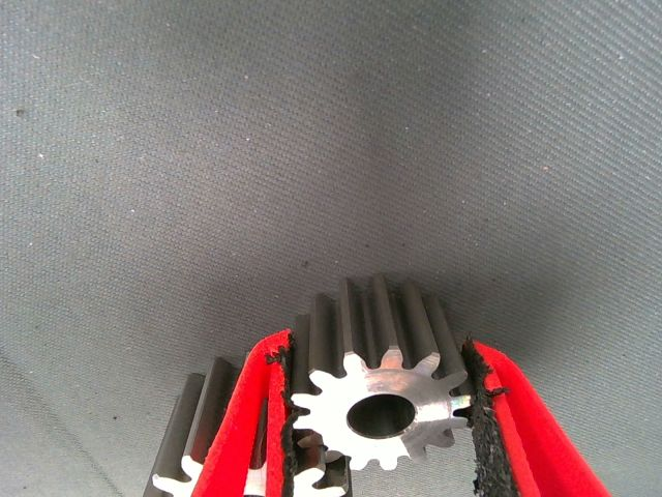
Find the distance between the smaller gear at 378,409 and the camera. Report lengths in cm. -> The depth is 9.0 cm.
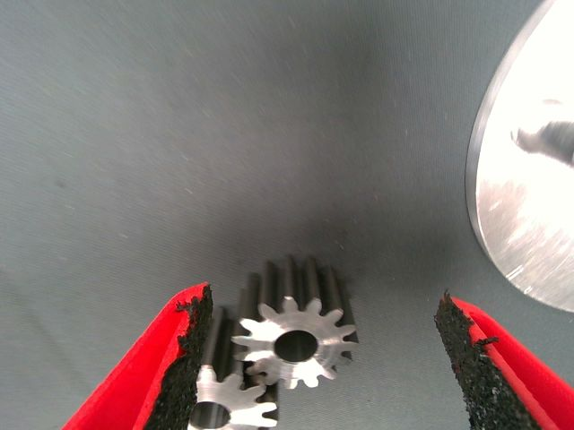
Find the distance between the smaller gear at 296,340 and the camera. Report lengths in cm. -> The depth is 12.3 cm.
